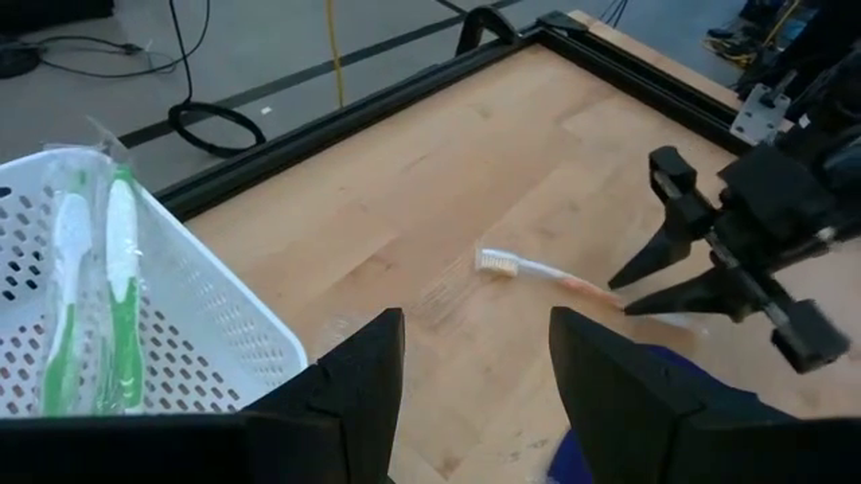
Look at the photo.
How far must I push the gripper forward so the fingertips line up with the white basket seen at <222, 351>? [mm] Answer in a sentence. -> Projected onto the approach axis, the distance from the fingertips to the white basket seen at <222, 351> comes to 123 mm.
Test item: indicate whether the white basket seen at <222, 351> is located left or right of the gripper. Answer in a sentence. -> Relative to my fingers, the white basket seen at <222, 351> is on my left.
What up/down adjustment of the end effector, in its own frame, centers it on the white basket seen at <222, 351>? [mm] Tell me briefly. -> Move 91 mm down.
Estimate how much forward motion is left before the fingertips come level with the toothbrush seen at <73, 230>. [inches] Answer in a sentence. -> Only counting the approach direction, the toothbrush seen at <73, 230> is forward of the fingertip plane by 3.8 in.
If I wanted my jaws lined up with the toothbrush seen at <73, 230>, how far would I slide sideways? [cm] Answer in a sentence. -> Measured left/right from the fingertips, the toothbrush seen at <73, 230> sits 18.1 cm to the left.
